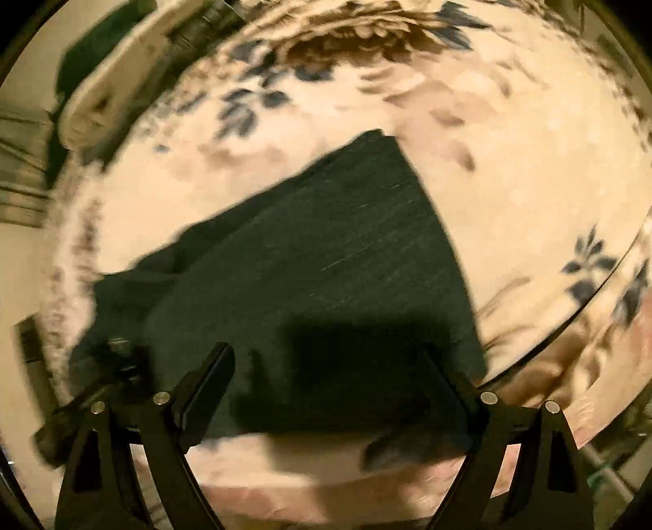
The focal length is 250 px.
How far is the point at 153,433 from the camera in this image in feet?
0.17
